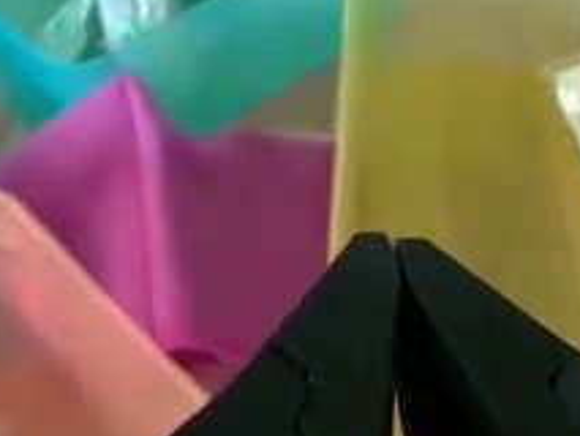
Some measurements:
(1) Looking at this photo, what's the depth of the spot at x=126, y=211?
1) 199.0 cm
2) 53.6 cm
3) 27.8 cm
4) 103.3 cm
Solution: 3
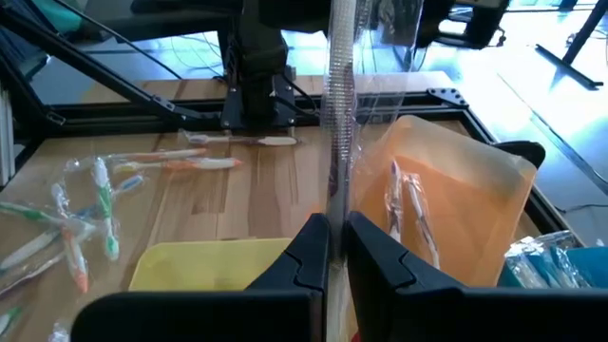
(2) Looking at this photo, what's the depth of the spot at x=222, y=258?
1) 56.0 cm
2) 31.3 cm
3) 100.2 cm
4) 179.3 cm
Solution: 2
